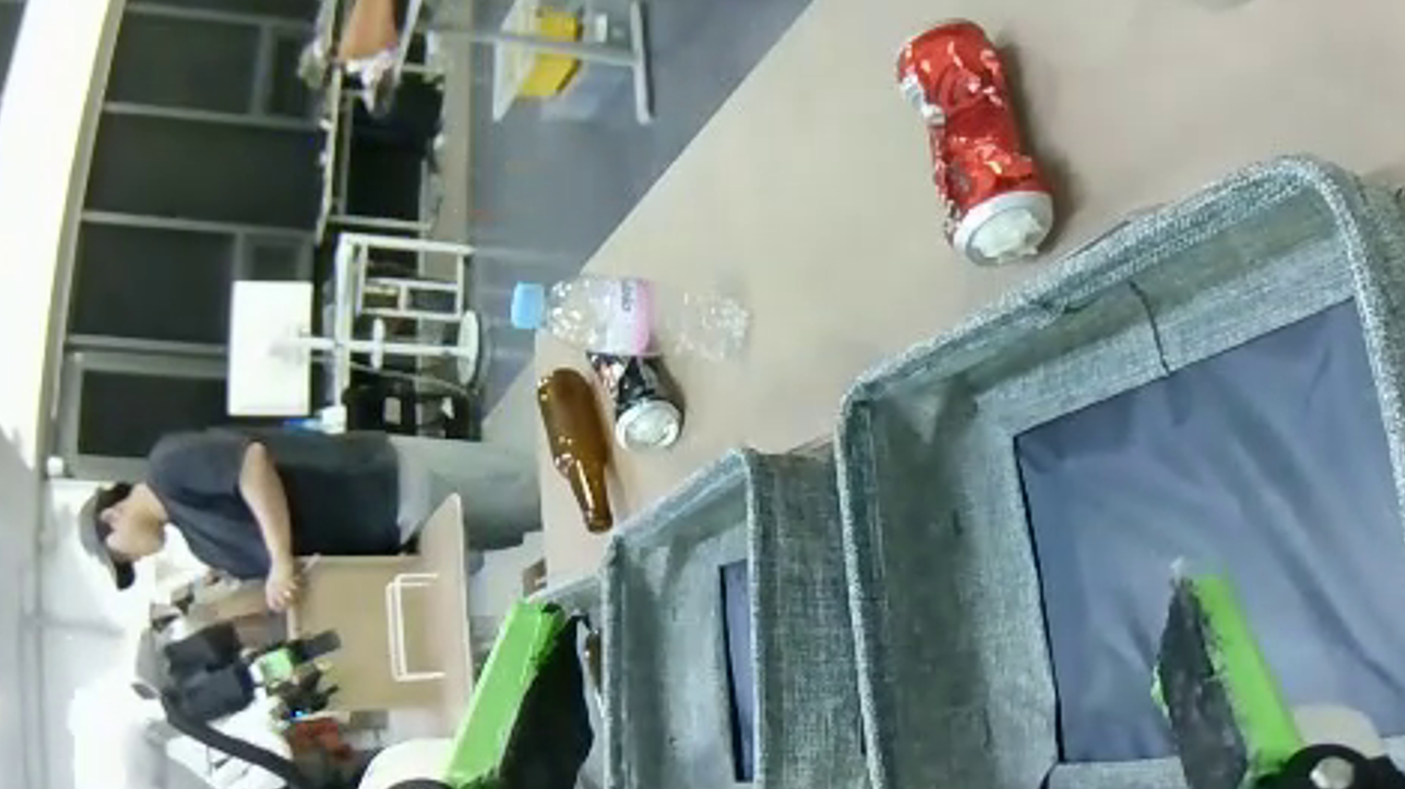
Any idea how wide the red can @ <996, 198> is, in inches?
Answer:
1.7 inches
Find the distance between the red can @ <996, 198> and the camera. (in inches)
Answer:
19.5 inches
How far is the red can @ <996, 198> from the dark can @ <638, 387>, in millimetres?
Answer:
498 millimetres
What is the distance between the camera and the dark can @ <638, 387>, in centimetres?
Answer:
91.3 centimetres
